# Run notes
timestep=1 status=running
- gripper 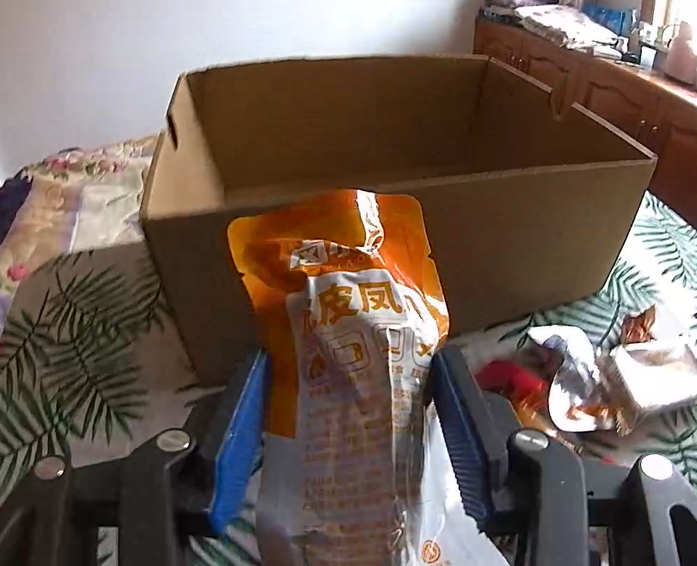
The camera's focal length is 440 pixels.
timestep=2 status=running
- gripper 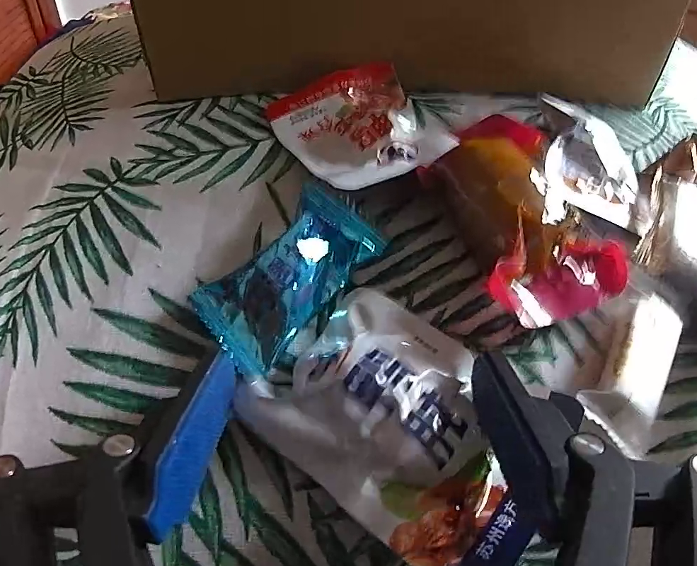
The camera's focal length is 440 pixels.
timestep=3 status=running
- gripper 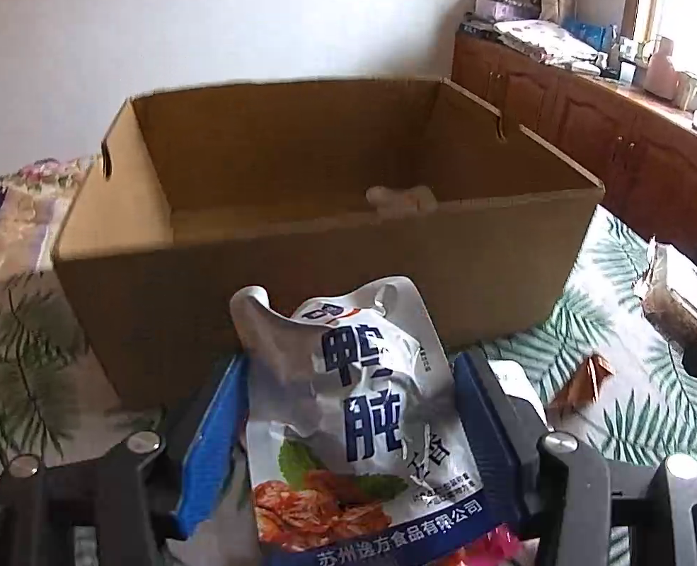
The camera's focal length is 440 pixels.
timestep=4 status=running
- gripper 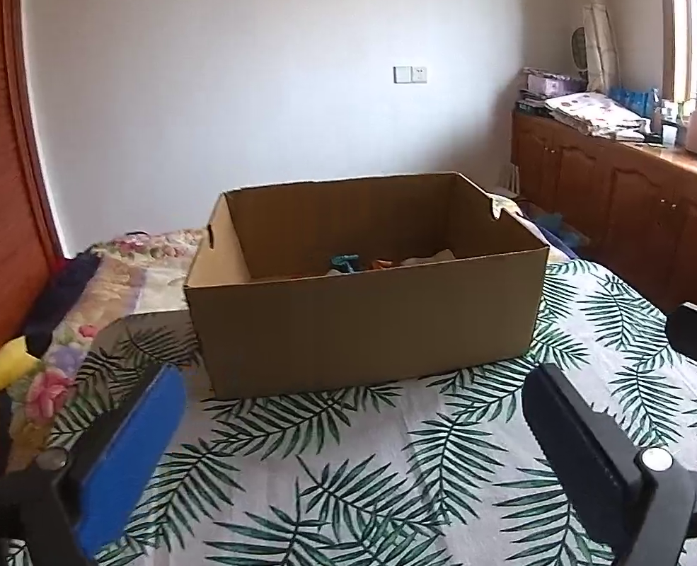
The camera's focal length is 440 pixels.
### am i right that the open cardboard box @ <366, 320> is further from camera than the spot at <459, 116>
nope

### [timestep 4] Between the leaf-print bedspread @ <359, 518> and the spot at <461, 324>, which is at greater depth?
the spot at <461, 324>

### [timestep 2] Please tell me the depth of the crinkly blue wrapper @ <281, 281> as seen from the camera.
0.134m

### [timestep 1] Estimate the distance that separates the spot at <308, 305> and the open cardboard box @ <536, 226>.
0.163m

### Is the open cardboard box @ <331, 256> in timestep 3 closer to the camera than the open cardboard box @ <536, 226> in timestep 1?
yep

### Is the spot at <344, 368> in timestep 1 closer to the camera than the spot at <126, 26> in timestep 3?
yep

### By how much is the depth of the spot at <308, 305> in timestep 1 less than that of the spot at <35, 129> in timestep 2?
0.084m

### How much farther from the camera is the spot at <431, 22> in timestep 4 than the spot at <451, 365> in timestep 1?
1.712m

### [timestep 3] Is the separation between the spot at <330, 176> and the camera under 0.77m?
yep

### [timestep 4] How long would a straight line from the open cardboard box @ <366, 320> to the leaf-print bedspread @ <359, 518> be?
0.155m

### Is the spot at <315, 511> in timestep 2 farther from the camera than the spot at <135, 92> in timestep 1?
nope

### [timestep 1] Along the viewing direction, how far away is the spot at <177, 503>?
0.067m

